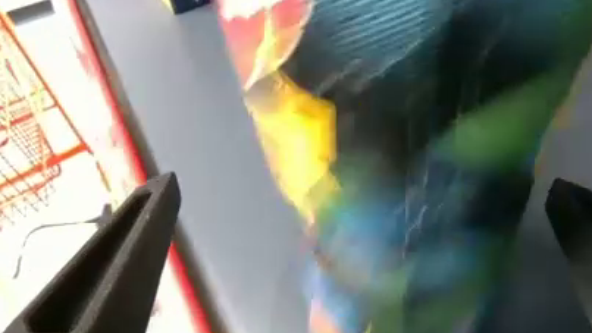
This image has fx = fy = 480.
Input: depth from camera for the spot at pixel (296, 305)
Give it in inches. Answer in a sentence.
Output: Relative to the camera, the spot at pixel (296, 305) sits at a depth of 8.1 in.
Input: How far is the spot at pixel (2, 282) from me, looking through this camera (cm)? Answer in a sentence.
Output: The camera sees the spot at pixel (2, 282) at a depth of 131.9 cm.
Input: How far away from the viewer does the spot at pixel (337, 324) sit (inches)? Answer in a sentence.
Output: From the lens, the spot at pixel (337, 324) is about 5.2 in away.
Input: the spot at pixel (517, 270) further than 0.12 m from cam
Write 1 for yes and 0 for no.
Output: 1
